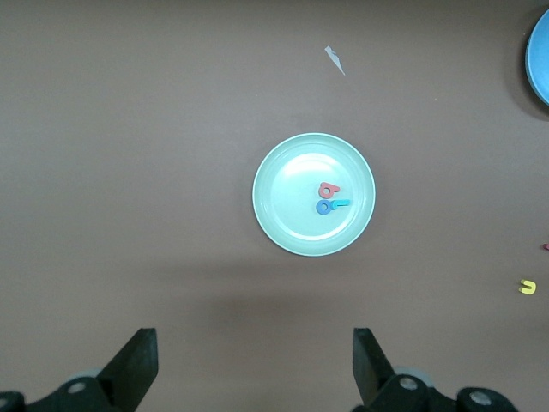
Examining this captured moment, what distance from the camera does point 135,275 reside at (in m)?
0.557

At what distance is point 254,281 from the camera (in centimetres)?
56.6

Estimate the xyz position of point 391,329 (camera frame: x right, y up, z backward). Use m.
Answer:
(0.201, -0.210, -0.583)

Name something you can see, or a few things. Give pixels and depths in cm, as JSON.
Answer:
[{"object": "green plate", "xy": [286, 214], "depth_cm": 55.4}]

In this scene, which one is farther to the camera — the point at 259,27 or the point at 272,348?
the point at 272,348

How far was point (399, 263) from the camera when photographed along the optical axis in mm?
576

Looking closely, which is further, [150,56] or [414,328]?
[414,328]

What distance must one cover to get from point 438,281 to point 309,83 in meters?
0.407

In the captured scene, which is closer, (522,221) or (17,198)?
(17,198)

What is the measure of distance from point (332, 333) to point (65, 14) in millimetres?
684

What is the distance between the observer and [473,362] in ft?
1.948

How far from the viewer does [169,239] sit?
55.5cm

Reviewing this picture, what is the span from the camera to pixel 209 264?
1.841 feet

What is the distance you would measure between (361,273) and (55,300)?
52.1cm

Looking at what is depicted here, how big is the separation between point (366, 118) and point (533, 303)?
44.8 cm

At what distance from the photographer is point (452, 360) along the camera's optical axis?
1.942 ft

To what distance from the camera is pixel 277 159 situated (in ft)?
1.774

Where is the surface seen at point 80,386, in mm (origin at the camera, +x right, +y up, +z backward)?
(-62, -55, -103)
